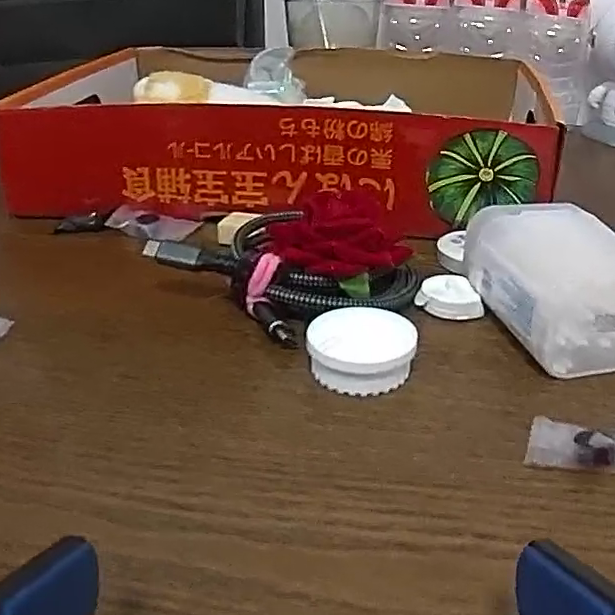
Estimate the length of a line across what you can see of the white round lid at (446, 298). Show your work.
Actual span: about 2.8 cm
Edge pixels: (417, 298), (481, 298)
Span in pixels = 481 - 417 = 64 px
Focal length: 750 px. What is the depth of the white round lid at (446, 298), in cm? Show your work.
Depth = focal length * actual span / span in pixels = 750 * 2.8 / 64 = 32.8 cm
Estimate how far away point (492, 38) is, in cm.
59.0
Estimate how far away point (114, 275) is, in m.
0.36
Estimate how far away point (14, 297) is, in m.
0.34
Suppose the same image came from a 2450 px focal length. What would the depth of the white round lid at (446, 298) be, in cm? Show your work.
Depth = focal length * actual span / span in pixels = 2450 * 2.8 / 64 = 107.2 cm
